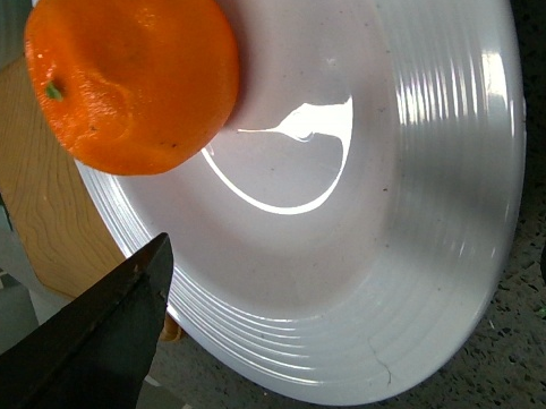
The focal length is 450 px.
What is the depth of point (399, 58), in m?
0.095
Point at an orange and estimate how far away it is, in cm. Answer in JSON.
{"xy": [129, 68], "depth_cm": 13.4}
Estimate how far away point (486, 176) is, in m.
0.088
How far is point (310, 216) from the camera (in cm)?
16.7
